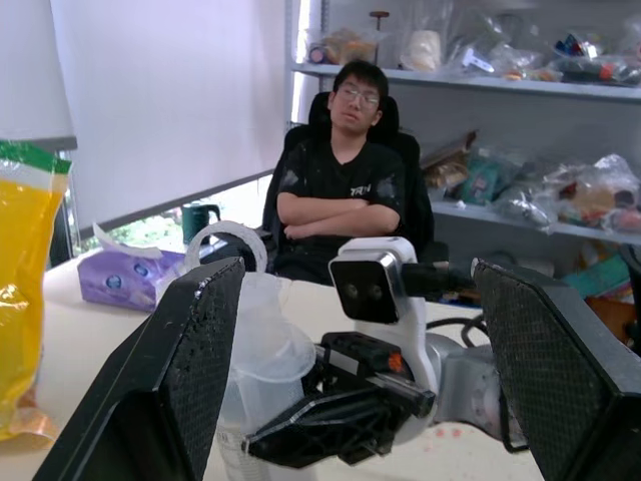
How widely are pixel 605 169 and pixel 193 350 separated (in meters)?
1.661

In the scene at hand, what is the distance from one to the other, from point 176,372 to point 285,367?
96 millimetres

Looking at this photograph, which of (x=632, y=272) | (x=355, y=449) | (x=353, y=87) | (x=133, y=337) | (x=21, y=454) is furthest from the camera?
(x=353, y=87)

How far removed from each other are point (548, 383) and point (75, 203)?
1089 mm

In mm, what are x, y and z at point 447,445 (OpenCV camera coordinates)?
(126, 198, 386)

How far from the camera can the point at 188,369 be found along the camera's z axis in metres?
0.068

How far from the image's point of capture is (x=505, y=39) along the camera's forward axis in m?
1.362

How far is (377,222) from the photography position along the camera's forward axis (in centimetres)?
109.0

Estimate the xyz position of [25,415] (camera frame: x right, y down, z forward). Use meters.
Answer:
(-0.258, 0.151, 0.346)

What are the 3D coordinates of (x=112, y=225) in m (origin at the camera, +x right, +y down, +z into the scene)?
(-0.555, -0.050, 1.062)

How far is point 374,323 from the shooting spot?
0.790ft

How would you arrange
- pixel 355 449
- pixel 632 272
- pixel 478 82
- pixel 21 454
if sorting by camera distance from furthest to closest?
1. pixel 478 82
2. pixel 632 272
3. pixel 21 454
4. pixel 355 449

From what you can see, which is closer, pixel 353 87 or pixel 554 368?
pixel 554 368

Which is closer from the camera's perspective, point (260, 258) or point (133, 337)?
point (133, 337)

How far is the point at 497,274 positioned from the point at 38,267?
40.3cm

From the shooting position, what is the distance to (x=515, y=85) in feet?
4.339

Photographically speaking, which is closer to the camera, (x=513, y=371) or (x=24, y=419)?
(x=513, y=371)

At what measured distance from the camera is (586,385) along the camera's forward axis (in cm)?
6.2

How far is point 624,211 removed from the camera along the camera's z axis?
1327 mm

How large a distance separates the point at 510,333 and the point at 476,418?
20.4 cm

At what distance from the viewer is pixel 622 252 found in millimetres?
893

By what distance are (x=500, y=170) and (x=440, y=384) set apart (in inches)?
56.15

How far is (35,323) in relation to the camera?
1.188ft
